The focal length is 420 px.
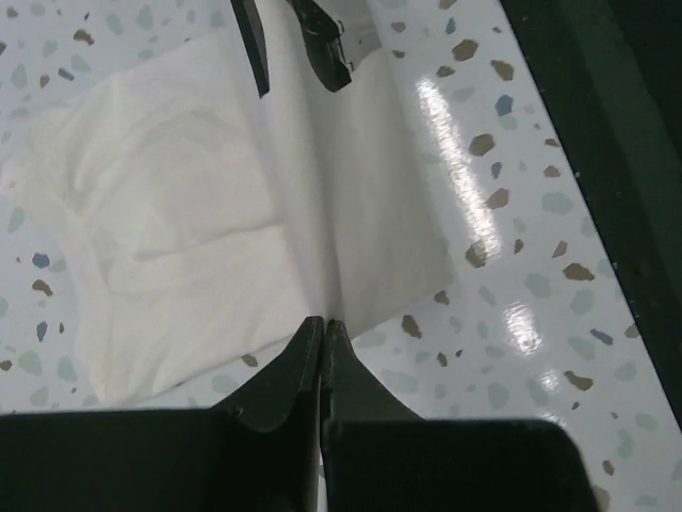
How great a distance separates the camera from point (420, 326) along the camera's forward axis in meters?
0.296

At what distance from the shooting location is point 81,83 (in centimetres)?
33.6

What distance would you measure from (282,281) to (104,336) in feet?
0.498

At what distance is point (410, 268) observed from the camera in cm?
28.6

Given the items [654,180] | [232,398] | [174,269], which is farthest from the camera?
[174,269]

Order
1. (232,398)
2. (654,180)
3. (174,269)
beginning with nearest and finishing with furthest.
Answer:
(232,398) → (654,180) → (174,269)

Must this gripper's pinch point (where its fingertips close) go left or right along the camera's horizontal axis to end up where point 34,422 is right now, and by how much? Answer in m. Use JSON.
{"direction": "left", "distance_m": 0.017}

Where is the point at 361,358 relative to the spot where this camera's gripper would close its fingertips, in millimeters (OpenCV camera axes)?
(18, 47, 152)

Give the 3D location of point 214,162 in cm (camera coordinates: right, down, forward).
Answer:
(-10.3, -7.4, 31.9)

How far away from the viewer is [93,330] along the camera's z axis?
32.7 centimetres

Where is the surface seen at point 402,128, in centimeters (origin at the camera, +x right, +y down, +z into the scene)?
(3.9, -9.4, 29.9)

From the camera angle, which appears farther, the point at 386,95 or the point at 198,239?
the point at 198,239

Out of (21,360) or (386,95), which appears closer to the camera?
(386,95)

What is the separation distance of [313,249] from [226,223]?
0.165m

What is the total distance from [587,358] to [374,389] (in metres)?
0.255

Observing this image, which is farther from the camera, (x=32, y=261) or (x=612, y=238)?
(x=32, y=261)

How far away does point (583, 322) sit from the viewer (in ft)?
0.926

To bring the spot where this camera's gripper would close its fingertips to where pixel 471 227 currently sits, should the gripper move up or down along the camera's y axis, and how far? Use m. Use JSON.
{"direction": "up", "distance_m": 0.047}

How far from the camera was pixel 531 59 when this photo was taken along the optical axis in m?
0.290

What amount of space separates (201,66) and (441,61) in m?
0.184

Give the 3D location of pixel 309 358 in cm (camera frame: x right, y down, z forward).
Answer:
(-0.9, 2.5, 10.3)

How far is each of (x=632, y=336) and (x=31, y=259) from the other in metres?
0.458

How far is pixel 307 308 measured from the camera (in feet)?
1.007

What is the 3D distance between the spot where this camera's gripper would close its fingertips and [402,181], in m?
0.168

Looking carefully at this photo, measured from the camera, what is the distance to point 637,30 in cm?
27.8

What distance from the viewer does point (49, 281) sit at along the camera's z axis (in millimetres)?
334

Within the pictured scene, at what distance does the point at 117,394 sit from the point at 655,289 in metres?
0.399
